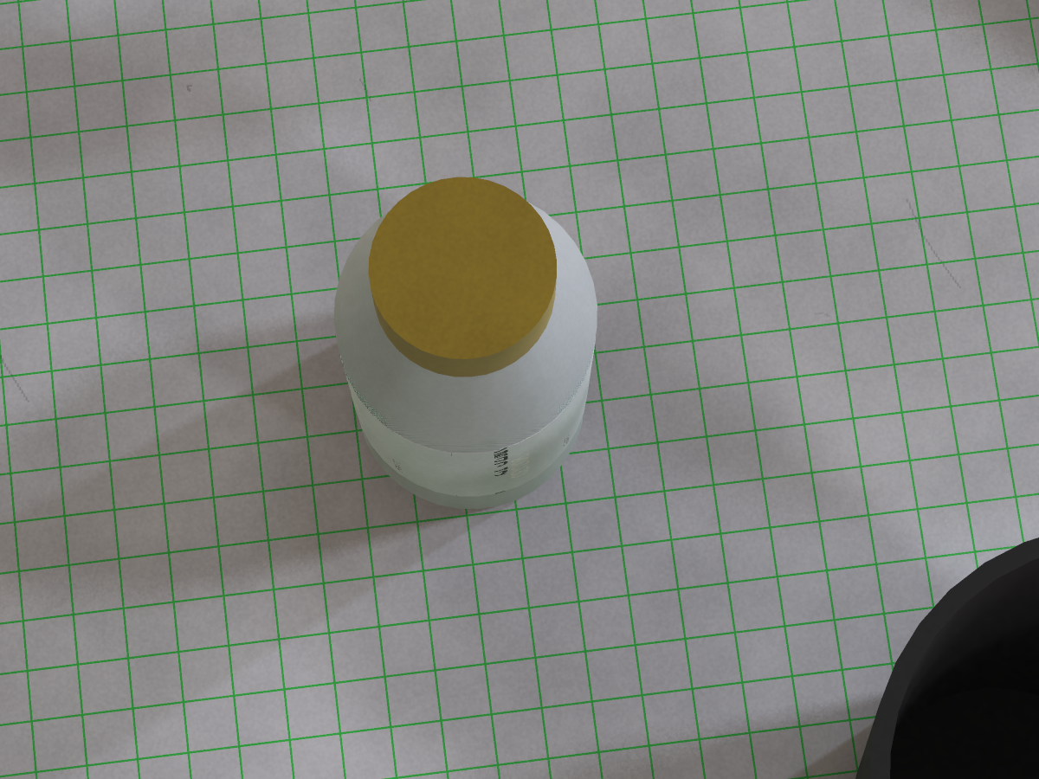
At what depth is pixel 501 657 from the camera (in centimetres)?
48.4

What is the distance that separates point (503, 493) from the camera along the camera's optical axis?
0.478m

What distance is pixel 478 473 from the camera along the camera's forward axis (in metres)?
0.452

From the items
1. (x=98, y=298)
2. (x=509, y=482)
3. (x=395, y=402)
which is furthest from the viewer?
(x=98, y=298)

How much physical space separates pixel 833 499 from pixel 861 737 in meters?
0.046

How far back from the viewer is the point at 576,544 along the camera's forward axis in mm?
488

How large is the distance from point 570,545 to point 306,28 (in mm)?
119

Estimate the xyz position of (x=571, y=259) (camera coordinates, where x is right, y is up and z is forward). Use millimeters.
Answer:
(9, 22, 424)

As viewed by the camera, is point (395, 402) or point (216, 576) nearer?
point (395, 402)

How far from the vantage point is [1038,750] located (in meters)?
0.476

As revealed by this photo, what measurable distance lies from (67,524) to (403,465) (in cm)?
7.2

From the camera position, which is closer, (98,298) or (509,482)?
(509,482)

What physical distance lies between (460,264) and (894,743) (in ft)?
0.465

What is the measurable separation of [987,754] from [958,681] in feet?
0.065

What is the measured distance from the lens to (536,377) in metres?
0.416

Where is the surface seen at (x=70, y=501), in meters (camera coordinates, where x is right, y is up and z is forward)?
(-0.088, -0.022, 0.490)

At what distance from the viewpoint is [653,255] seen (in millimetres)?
501

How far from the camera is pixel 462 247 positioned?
0.400 meters

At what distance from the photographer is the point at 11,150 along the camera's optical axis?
0.505 meters

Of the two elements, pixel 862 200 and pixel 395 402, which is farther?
pixel 862 200

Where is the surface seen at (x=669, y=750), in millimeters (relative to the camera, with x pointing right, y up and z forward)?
(29, -69, 480)

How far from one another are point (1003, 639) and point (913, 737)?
0.047m

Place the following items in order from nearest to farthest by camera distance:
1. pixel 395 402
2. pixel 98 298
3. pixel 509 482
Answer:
pixel 395 402 → pixel 509 482 → pixel 98 298
